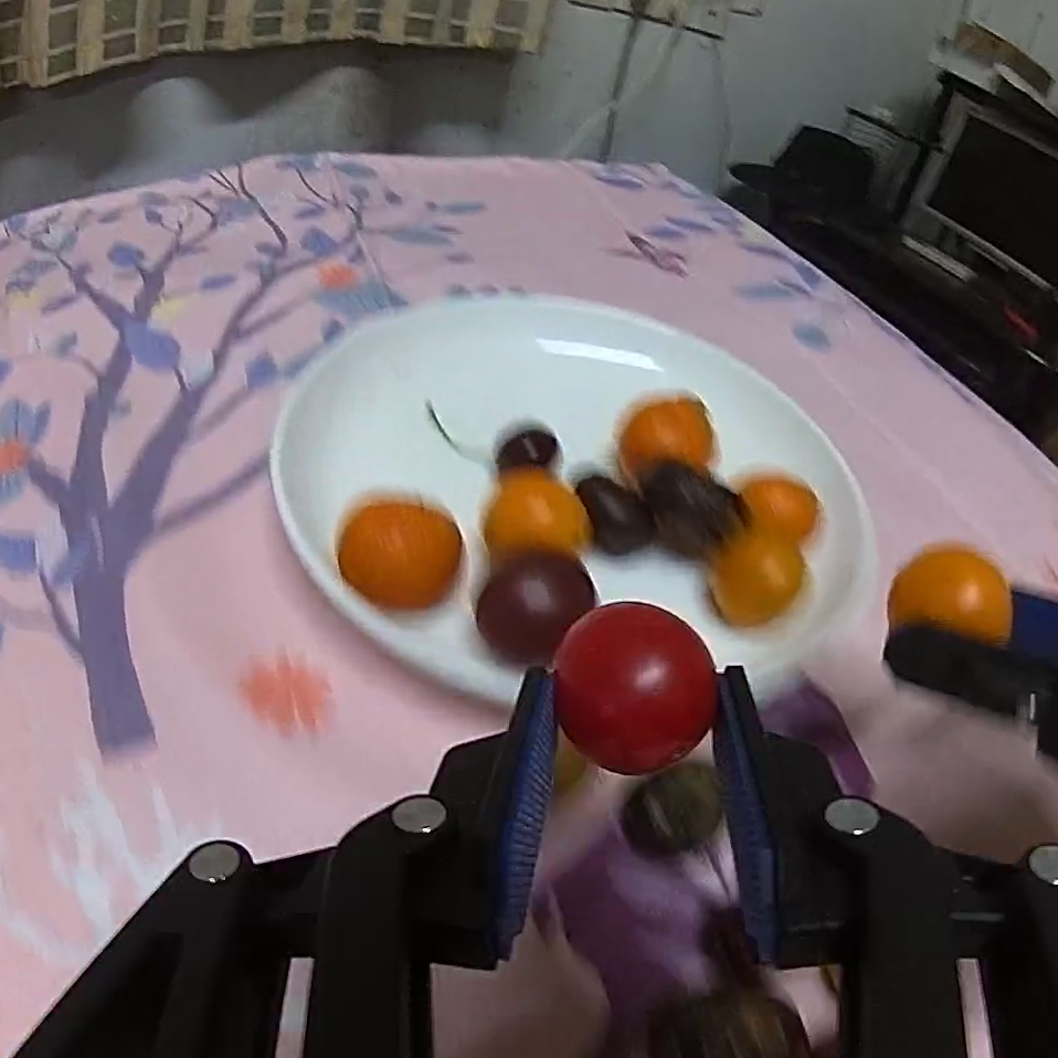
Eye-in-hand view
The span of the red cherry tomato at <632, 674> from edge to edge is 2.8 centimetres.
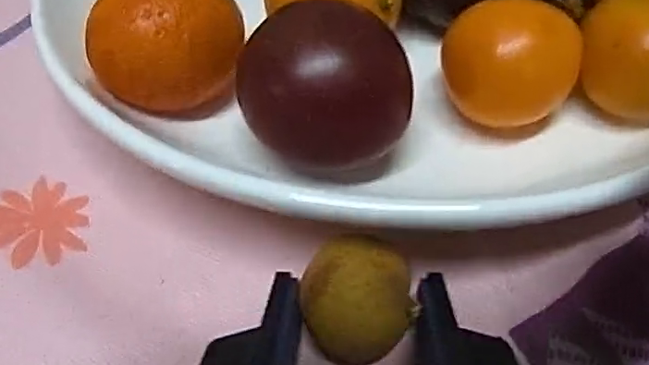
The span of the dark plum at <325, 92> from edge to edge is 4.0 centimetres.
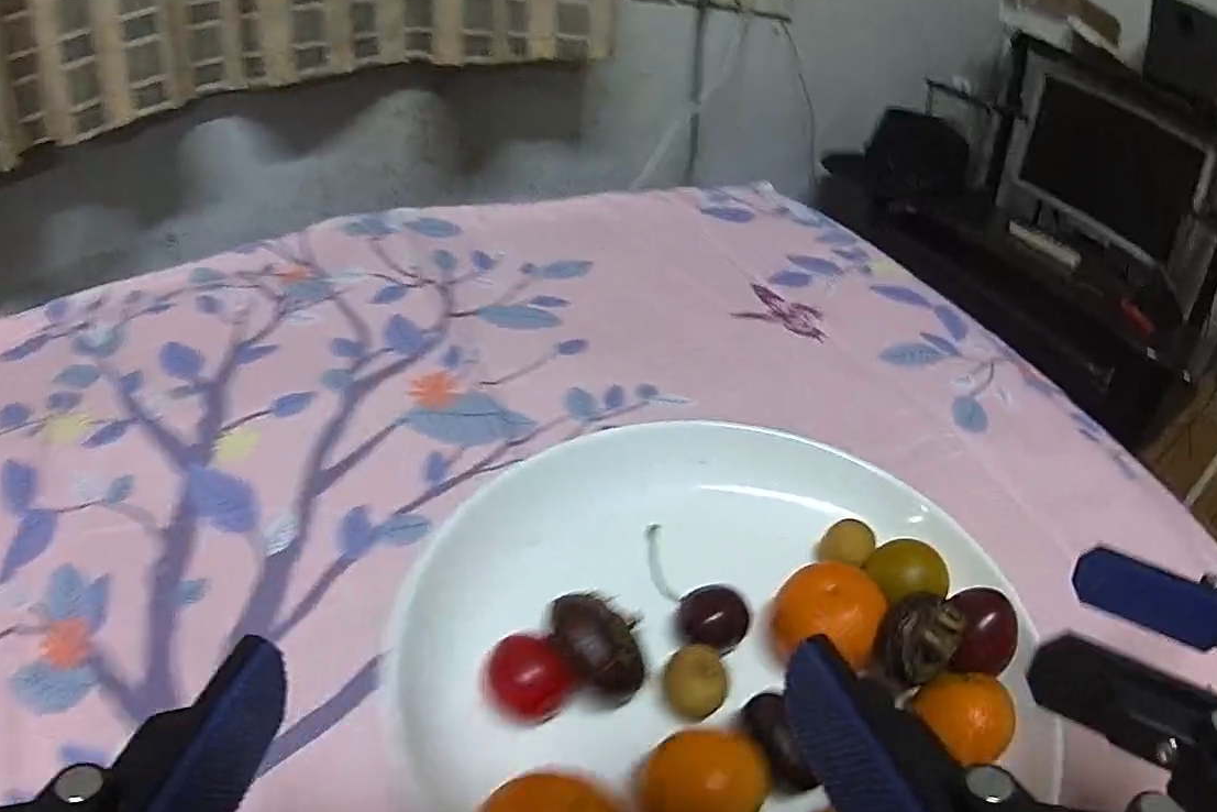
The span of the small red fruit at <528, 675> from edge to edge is 3.0 centimetres.
